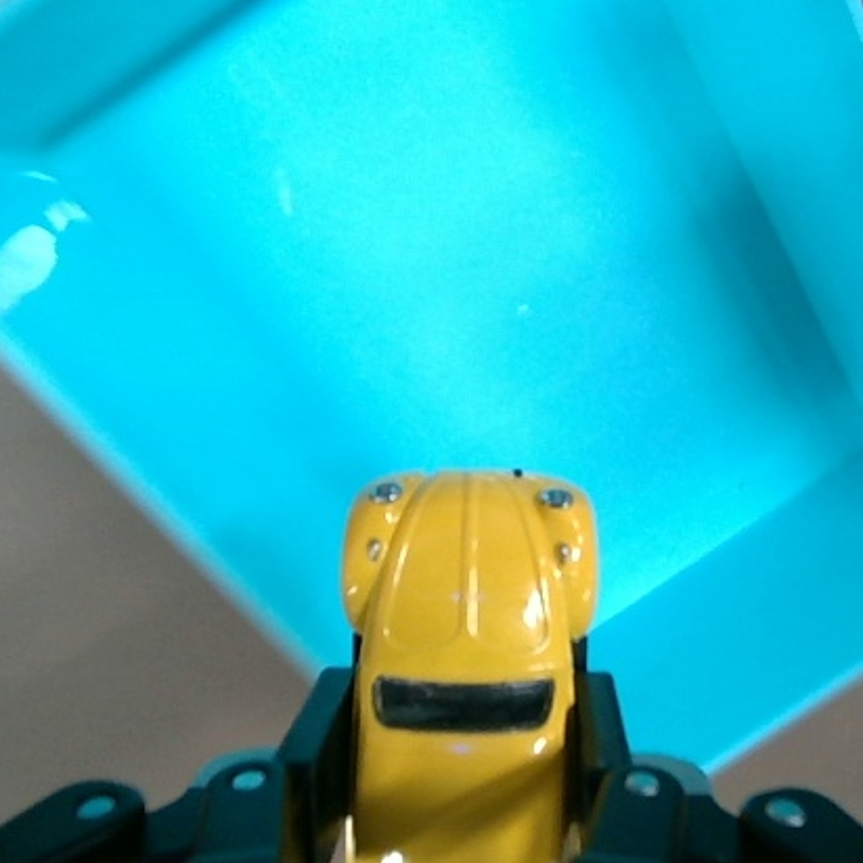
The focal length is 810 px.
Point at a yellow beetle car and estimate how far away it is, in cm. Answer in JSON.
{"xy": [470, 566], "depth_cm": 14.0}
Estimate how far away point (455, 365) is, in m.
0.340
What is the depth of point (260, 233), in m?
0.308
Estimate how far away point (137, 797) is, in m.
0.112
